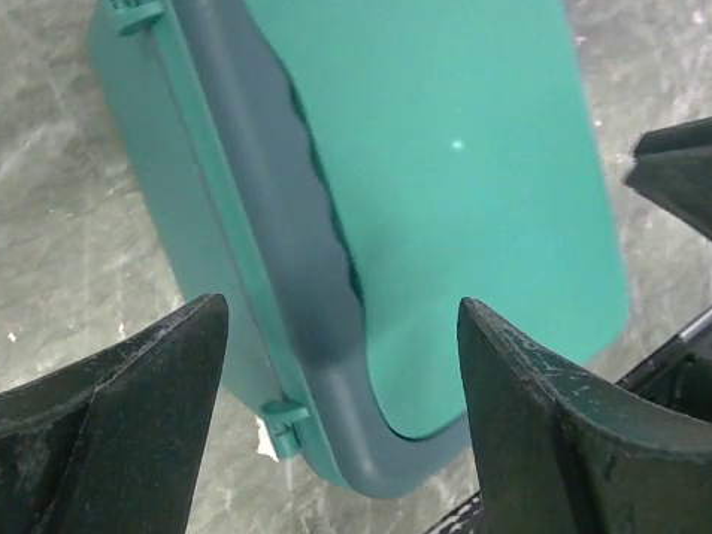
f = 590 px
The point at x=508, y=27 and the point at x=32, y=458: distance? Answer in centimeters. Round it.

Straight-line distance, the point at x=508, y=27 to the point at x=32, y=458: 20 centimeters.

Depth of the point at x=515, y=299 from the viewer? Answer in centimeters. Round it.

The point at x=515, y=299 is at a depth of 21 centimeters.

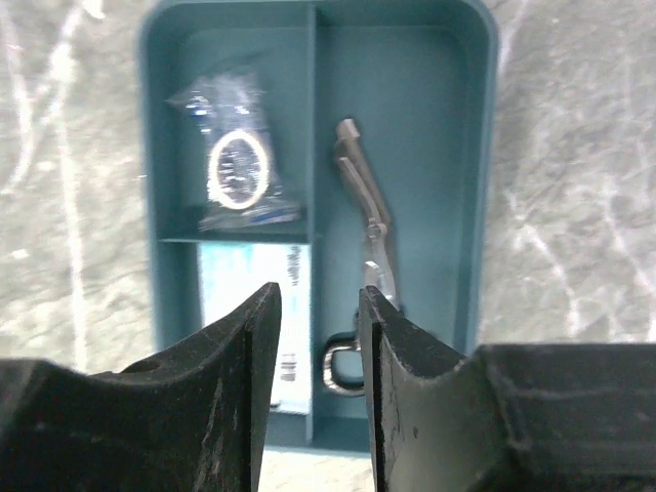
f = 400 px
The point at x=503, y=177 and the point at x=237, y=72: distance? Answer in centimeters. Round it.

Straight-line distance, the point at x=503, y=177 to the point at x=237, y=72: 14 centimeters.

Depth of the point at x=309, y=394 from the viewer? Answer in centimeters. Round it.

The point at x=309, y=394 is at a depth of 22 centimeters.

